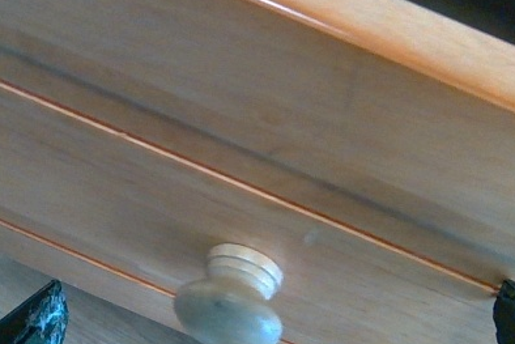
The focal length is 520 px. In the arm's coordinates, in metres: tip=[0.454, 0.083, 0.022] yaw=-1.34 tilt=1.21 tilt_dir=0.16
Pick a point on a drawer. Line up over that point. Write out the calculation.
Drawer: at (242, 118)
Spot straight below the gripper: (270, 293)
Gap right in the image ≈ -0.013 m
Gap up in the image ≈ 0.008 m
Image right, in the arm's axes = (cos(yaw), sin(yaw)) = (cos(-1.34), sin(-1.34)) = (0.229, -0.973)
Image up, in the arm's axes = (-sin(yaw), cos(yaw)) = (0.973, 0.229)
Move = gap right × image right + gap up × image up = -0.013 × (0.229, -0.973) + 0.008 × (0.973, 0.229) = (0.005, 0.014) m
Goal = tip + move = (0.454, 0.083) + (0.005, 0.014) = (0.459, 0.097) m
Distance to move = √(0.005² + 0.014²) = 0.015 m
Lined up before moving (within 0.02 m)? 0.015 < 0.02, so yes
